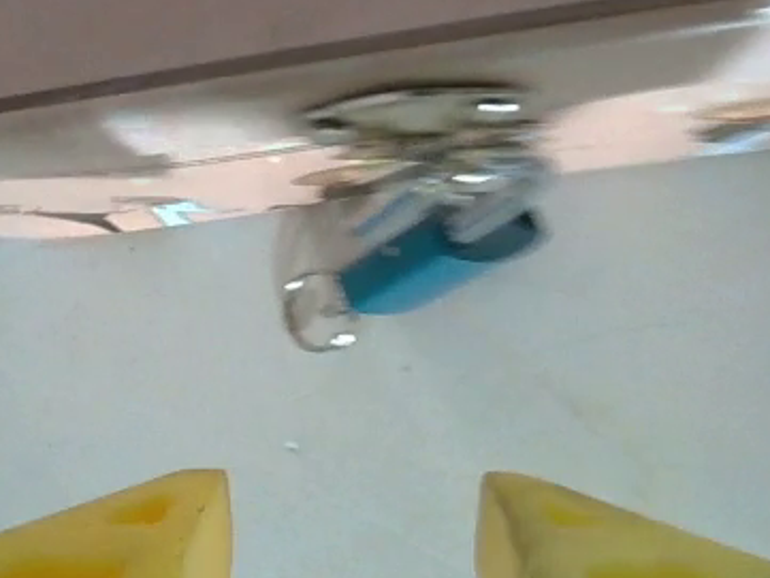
1. If the goal is clearance from the padlock near (x=442, y=261), is the correct sideways move for the gripper right or left?
left
2. To bring the silvery glint near (x=316, y=314) to the padlock near (x=442, y=261), should the robot move it toward the left or the right side of the image?
right
